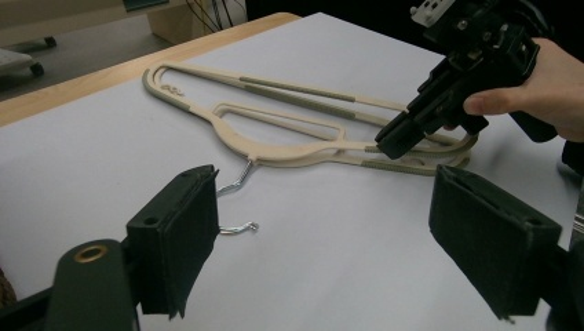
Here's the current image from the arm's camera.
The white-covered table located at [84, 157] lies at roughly 0.291 meters from the camera.
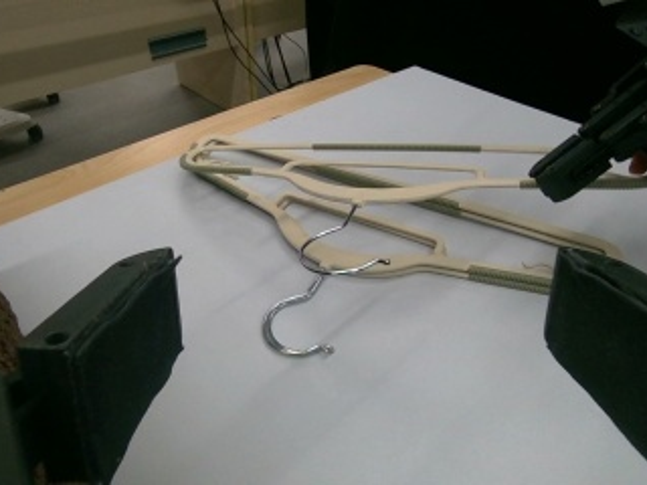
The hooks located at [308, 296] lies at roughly 0.321 meters from the camera.
